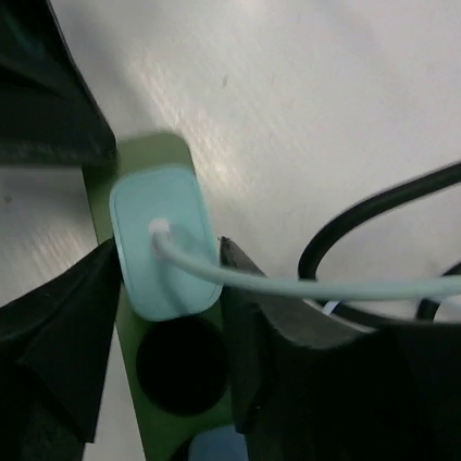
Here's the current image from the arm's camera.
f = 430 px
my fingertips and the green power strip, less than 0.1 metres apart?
yes

